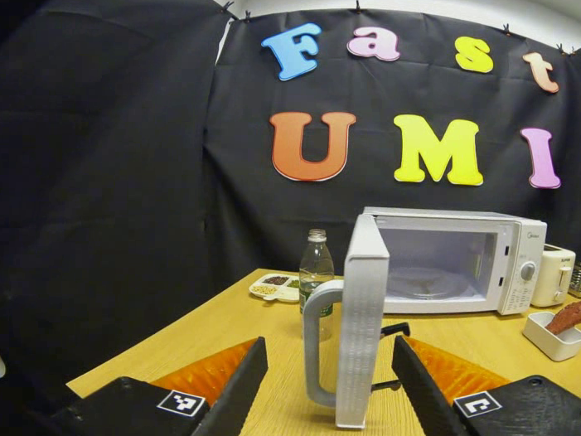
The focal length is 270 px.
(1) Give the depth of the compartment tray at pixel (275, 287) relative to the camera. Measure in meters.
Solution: 0.657 meters
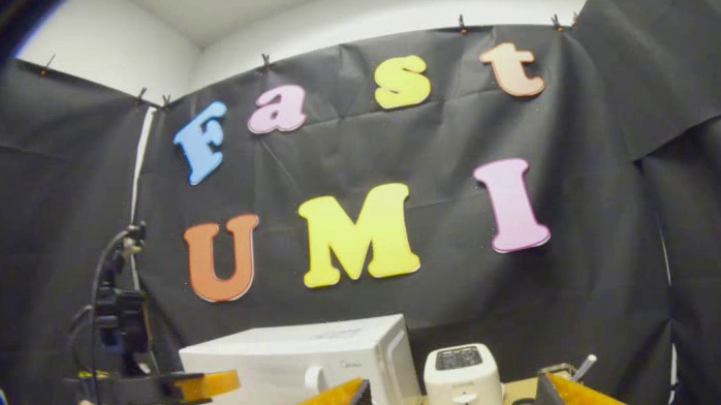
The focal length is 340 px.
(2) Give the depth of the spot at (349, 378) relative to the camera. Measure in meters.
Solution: 0.445 meters
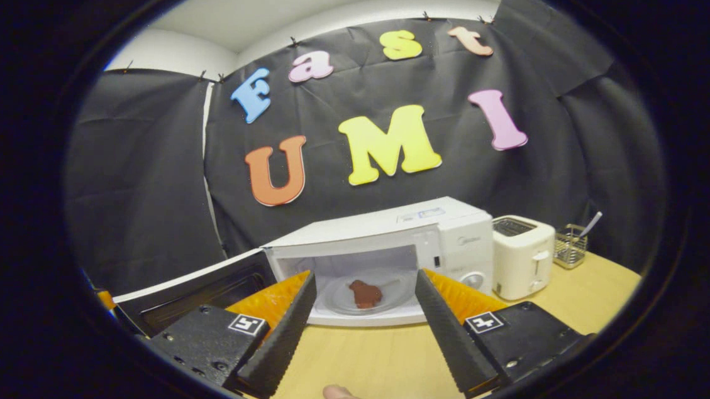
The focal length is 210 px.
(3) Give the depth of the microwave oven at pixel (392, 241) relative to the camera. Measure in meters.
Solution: 0.298 meters
